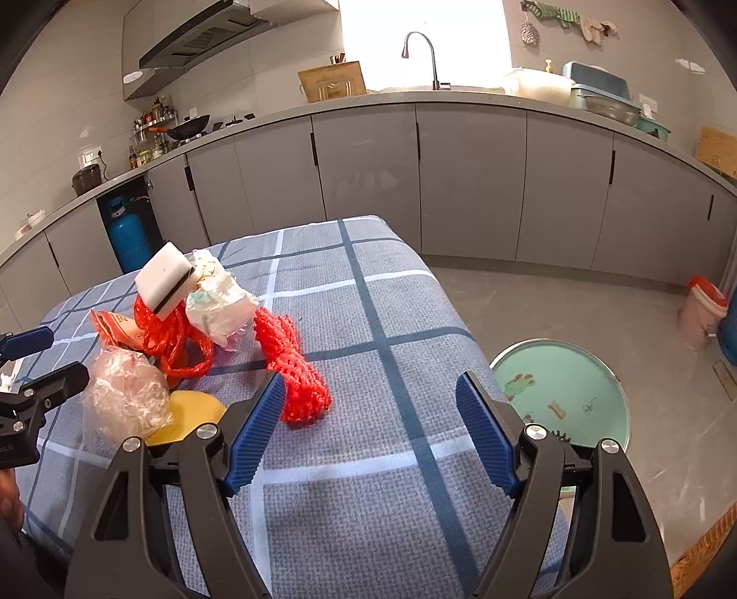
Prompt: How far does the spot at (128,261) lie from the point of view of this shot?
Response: It's about 136.3 cm away.

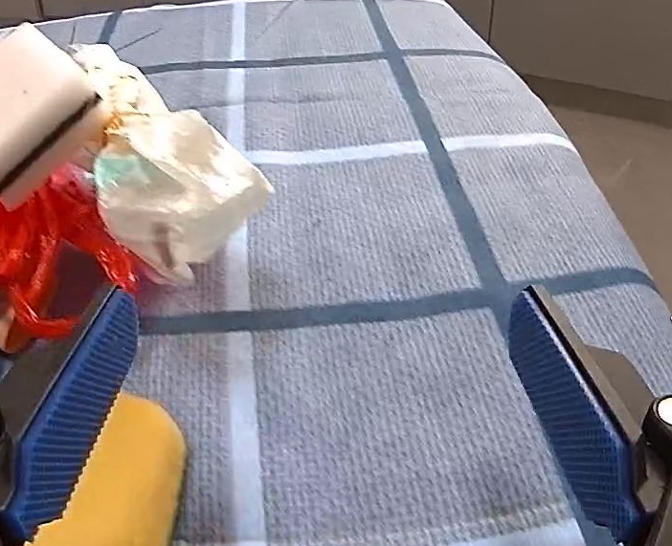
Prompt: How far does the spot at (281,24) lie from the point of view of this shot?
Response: It's about 41.1 cm away.

